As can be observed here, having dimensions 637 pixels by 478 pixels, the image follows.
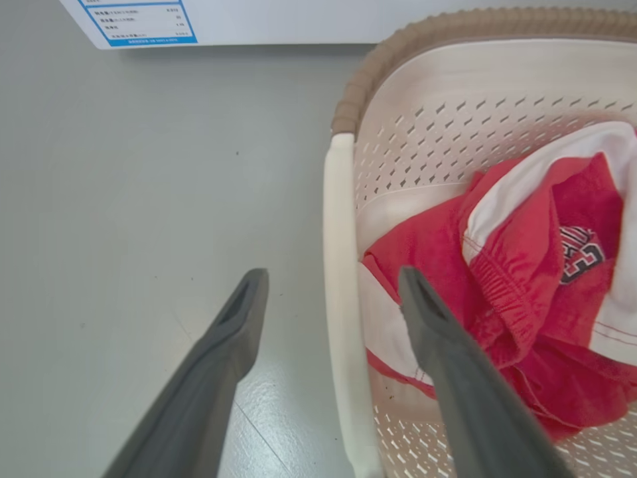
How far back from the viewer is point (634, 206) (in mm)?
166

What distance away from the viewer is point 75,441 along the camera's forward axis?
0.802 ft

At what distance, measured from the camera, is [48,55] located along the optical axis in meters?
0.31

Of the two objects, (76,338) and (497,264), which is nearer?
(497,264)

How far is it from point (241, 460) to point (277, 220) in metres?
0.19

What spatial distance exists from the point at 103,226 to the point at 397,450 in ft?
0.92

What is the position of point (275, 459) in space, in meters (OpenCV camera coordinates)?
(-0.033, 0.169, 0.242)

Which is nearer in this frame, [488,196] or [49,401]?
[488,196]

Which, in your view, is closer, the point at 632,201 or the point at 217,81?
the point at 632,201

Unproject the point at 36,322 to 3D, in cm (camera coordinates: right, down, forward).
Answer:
(-22.4, 6.6, 26.3)

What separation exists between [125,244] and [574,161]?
323mm

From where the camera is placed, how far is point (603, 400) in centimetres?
16.5

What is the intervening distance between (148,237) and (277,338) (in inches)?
5.35

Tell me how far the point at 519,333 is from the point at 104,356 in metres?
0.29

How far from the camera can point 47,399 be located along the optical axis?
0.25 meters

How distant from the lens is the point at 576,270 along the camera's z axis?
17.0 cm

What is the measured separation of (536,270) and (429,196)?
9.8cm

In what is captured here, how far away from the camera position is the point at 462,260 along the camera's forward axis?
0.17 meters

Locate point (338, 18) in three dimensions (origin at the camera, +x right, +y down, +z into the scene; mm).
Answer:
(14, -155, 232)

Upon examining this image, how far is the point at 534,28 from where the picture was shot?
150 mm

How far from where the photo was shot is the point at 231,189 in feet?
0.94
